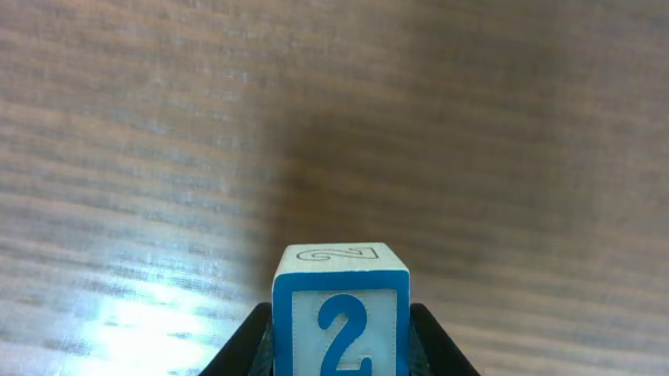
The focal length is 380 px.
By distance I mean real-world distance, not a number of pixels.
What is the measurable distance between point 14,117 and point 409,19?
11.1cm

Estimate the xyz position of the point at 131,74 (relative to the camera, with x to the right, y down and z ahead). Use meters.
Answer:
(-0.055, -0.031, 0.103)

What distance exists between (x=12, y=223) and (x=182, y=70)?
6.2 cm

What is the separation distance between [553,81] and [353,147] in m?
0.064

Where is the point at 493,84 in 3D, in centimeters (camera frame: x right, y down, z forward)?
(4.7, -3.0, 11.2)

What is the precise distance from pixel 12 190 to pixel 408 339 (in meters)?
0.110

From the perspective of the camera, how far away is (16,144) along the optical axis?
0.102 meters

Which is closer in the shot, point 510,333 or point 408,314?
point 408,314

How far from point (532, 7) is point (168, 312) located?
0.139 meters

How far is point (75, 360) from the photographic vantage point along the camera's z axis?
10.8cm

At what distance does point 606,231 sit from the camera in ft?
0.388

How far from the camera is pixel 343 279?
0.077 m

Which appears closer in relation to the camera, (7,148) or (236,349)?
(236,349)

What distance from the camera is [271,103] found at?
0.107 meters

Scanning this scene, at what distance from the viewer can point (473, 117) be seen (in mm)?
112

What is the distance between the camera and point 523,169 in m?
0.114

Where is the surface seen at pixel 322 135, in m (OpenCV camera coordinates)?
(-0.003, -0.015, 0.109)

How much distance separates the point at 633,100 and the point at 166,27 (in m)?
0.139

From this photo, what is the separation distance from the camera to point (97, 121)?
10.4 centimetres

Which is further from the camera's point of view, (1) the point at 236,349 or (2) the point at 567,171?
(2) the point at 567,171

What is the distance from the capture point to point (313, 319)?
77 millimetres
